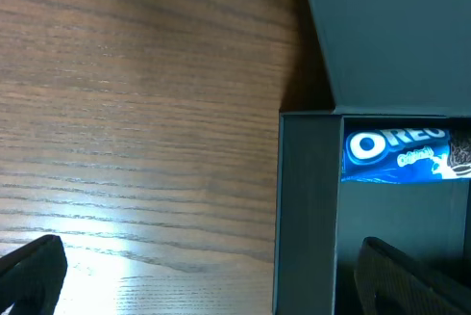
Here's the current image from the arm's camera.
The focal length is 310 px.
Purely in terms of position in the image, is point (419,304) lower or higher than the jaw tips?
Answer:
lower
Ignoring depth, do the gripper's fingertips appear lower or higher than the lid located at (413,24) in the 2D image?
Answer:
lower
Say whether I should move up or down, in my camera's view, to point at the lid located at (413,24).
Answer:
up
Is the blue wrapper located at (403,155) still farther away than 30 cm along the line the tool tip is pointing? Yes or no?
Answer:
no
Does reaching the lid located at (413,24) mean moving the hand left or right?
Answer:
right
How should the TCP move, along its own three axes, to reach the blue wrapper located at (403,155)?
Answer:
right by 14.7 cm, then down by 3.9 cm, then forward by 13.4 cm
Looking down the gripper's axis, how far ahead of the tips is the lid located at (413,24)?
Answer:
16.0 cm
